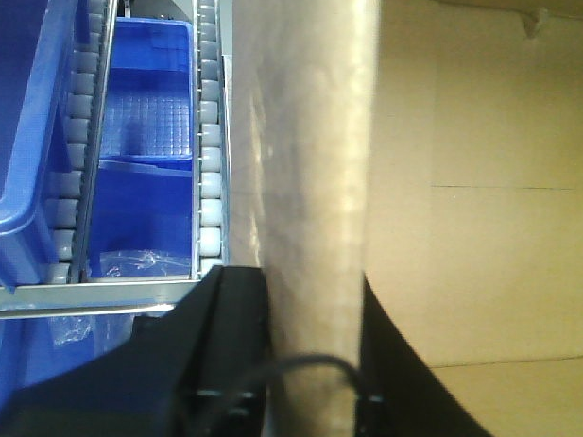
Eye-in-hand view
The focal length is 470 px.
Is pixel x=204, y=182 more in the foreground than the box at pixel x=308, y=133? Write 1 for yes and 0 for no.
0
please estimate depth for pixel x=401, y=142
Approx. 0.328 metres.
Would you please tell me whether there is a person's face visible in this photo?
No, there isn't.
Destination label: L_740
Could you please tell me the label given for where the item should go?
L_740
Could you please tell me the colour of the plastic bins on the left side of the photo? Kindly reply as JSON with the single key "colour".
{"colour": "blue"}
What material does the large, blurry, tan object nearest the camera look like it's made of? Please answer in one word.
Cardboard
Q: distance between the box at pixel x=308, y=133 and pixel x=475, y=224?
Approx. 0.299 metres.
